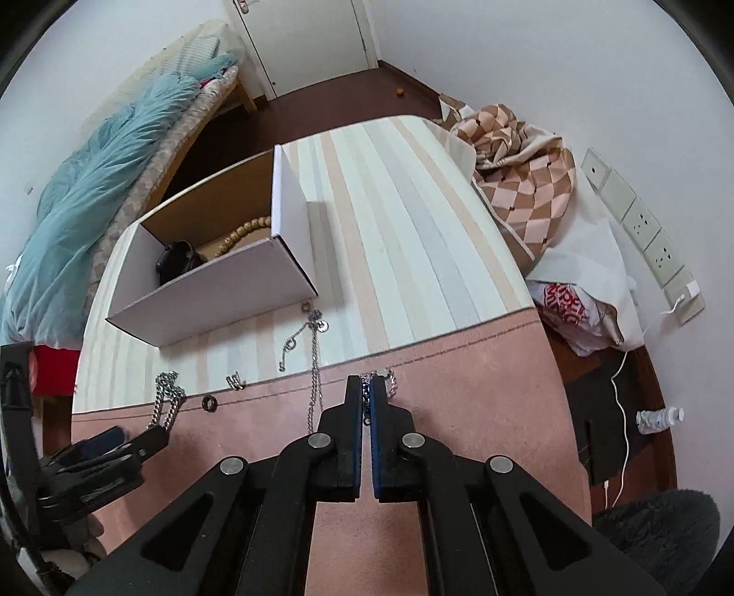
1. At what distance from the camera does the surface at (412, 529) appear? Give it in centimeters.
12.8 cm.
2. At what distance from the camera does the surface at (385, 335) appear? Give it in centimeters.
18.7 cm.
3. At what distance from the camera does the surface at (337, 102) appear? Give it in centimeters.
138.2 cm.
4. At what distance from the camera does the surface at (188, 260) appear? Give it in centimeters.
25.3 cm.
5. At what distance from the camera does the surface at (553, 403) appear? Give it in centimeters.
14.3 cm.
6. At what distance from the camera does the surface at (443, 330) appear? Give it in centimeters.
18.0 cm.
